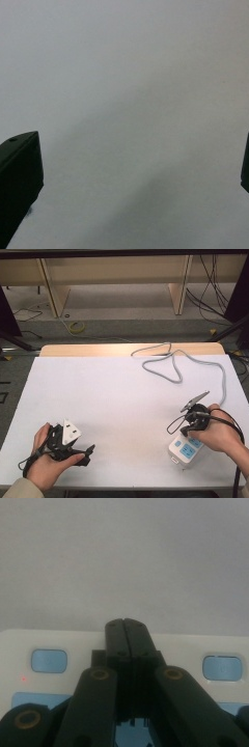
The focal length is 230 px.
> Depth-wise, the small red light @ (23,678) or the spot at pixel (125,651): which comes first? Answer in a sentence.
Depth-wise, of the small red light @ (23,678) and the spot at pixel (125,651), the nearer is the spot at pixel (125,651).
> Between the spot at pixel (146,641) and the strip @ (55,642), which is nearer the lens? Answer in a sentence.
Of the strip @ (55,642) and the spot at pixel (146,641), the one in front from the camera's view is the spot at pixel (146,641).
> Compute the norm of the vector from the spot at pixel (195,561) to the strip @ (55,642). Answer in a sentence.
Taking depth into account, the spot at pixel (195,561) and the strip @ (55,642) are 3.9 in apart.
